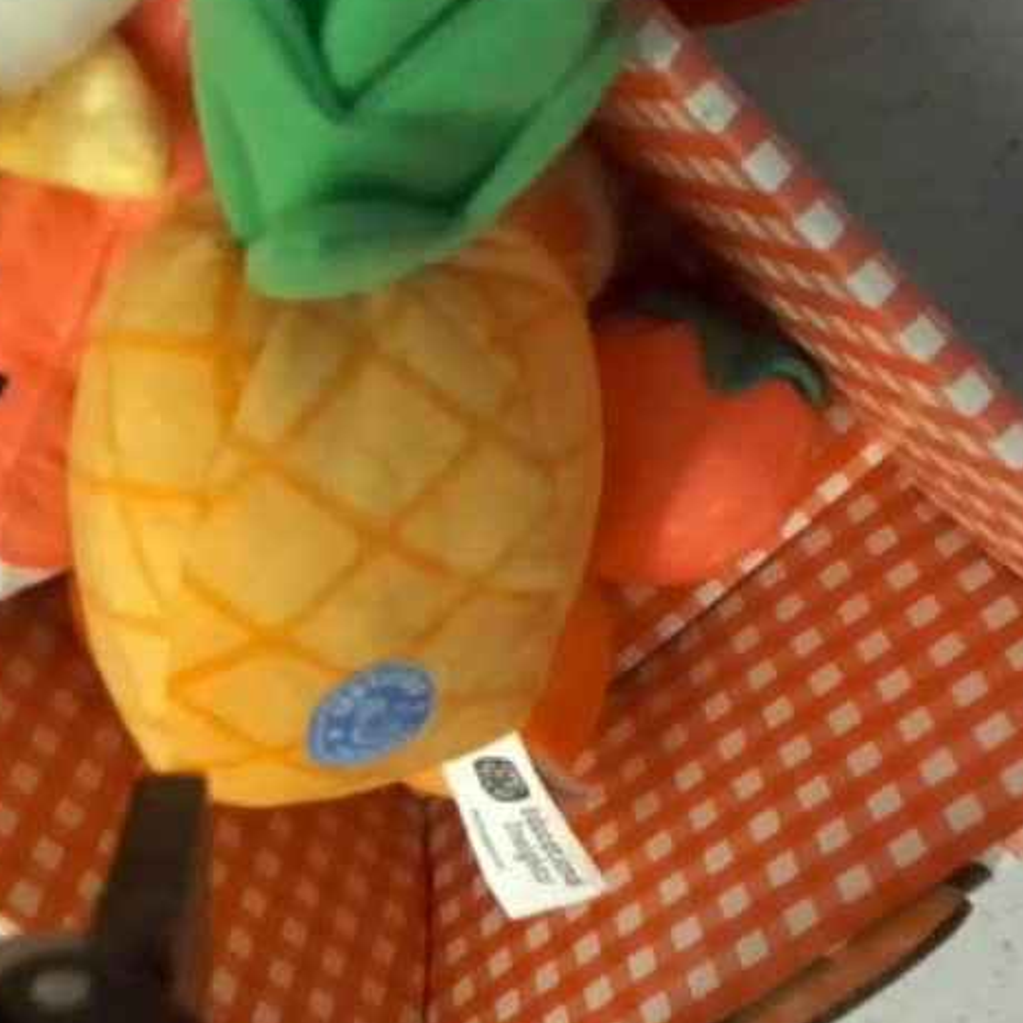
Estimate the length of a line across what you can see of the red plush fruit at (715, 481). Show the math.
True span: about 4.5 cm
Edge pixels: (715, 578), (717, 318)
Span in the image = sqrt((717 - 715)^2 + (578 - 318)^2) = 260 px
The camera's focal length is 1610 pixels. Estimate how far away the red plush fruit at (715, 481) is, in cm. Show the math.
Depth = focal length * true span / span in the image = 1610 * 4.5 / 260 = 27.9 cm
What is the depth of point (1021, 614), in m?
0.268
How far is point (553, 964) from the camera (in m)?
0.309
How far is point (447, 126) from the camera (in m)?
0.177
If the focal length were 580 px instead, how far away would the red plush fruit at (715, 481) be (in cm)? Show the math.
Depth = focal length * true span / span in the image = 580 * 4.5 / 260 = 10.0 cm
